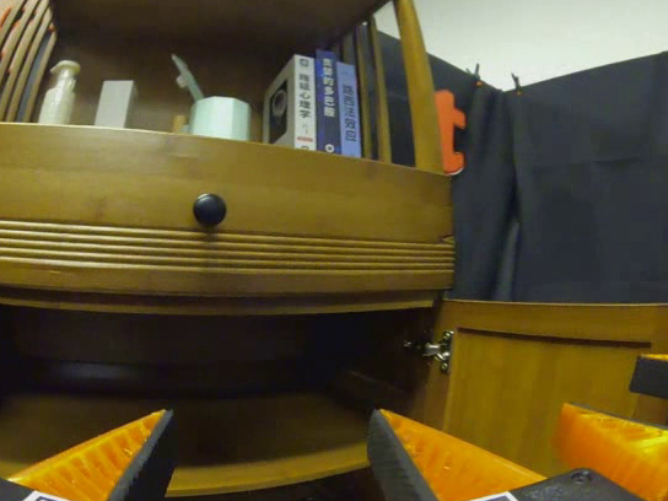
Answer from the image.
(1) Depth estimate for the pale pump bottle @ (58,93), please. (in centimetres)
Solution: 41.1 centimetres
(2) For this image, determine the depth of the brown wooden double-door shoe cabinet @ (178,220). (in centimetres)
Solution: 26.3 centimetres
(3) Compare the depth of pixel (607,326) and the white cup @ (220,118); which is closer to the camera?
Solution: Pixel (607,326)
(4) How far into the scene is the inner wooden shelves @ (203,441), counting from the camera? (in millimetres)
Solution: 398 millimetres
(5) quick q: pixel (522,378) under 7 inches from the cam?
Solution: No
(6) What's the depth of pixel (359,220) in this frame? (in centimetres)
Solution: 33.9 centimetres
